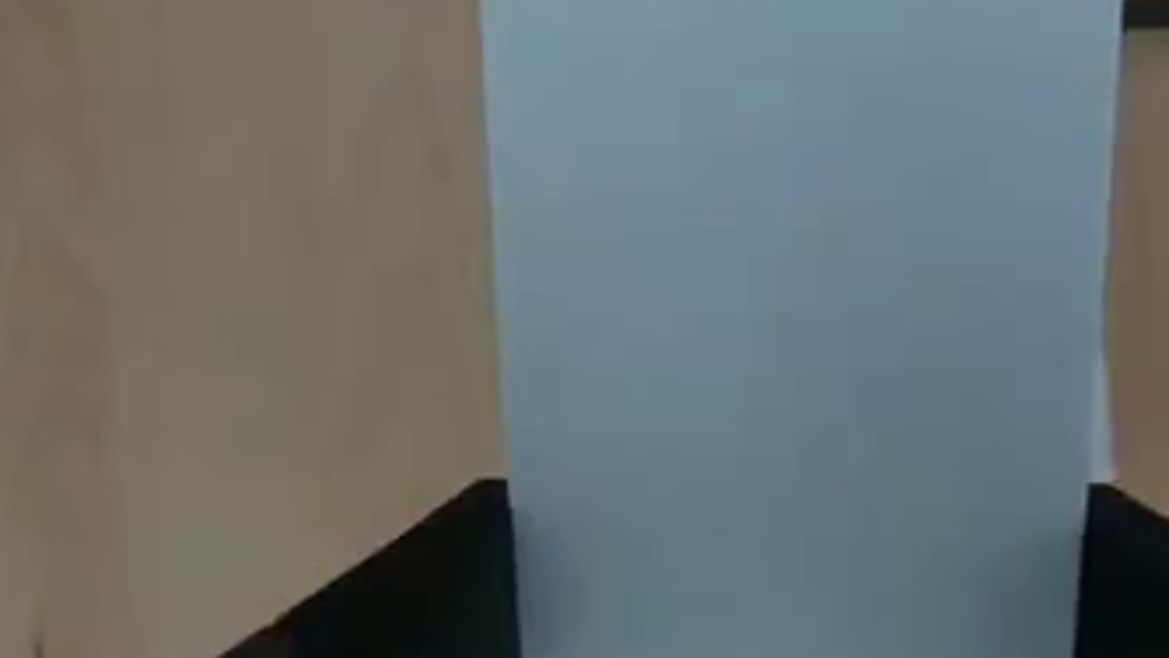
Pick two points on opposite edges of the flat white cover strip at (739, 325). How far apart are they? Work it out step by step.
Actual size ≈ 5.3 cm
Edge pixels: (498, 325), (1104, 325)
Apparent size = 1104 - 498 = 606 px
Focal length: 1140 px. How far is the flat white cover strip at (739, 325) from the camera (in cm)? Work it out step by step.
Depth = focal length * actual size / apparent size = 1140 * 5.3 / 606 = 10.0 cm
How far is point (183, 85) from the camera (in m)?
0.210
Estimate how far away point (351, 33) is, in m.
0.202
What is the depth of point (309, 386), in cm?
21.0
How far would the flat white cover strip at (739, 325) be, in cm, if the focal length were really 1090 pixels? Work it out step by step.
Depth = focal length * actual size / apparent size = 1090 * 5.3 / 606 = 9.5 cm
